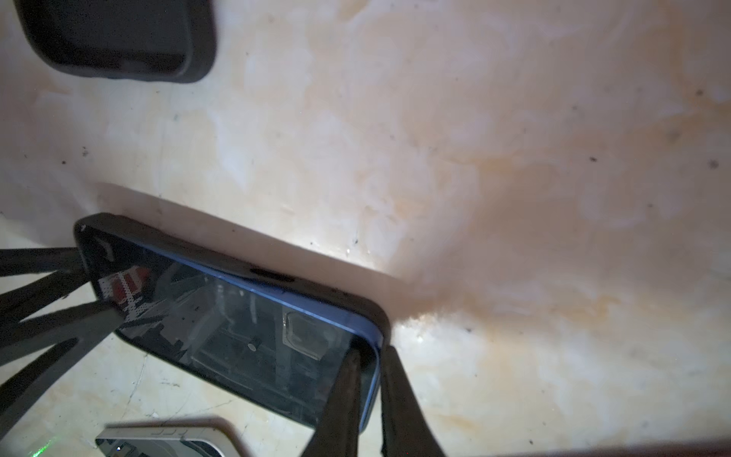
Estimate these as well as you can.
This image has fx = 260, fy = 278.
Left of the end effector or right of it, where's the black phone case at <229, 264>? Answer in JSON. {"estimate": "left"}
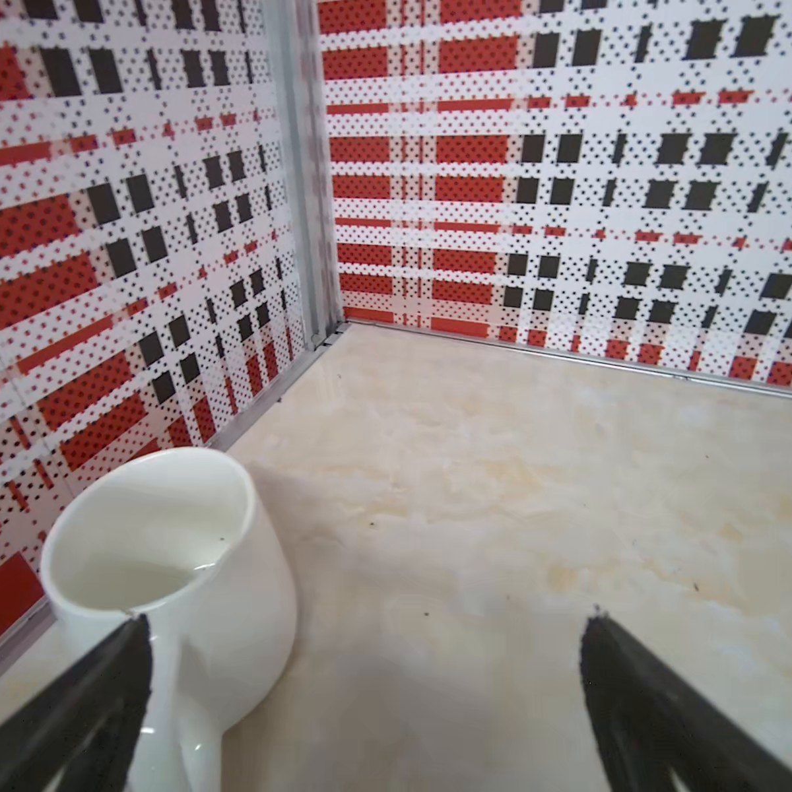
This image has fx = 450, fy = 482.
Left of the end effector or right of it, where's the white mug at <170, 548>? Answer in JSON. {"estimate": "left"}
